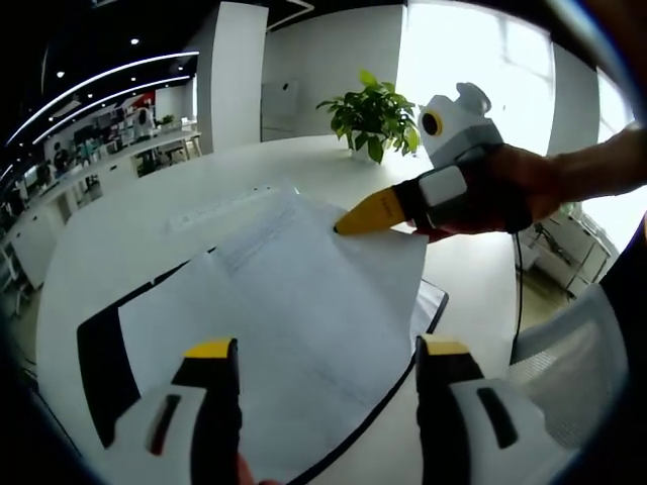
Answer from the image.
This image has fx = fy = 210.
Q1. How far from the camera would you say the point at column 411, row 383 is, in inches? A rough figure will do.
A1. 7 inches

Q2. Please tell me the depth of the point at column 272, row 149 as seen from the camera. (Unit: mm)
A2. 897 millimeters

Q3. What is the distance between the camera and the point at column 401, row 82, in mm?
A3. 1797 millimeters

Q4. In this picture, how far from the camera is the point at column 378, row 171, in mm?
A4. 711 millimeters

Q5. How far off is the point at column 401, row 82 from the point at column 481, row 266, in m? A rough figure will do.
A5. 2.44 meters

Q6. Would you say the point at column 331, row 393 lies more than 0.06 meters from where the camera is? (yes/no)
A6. Yes

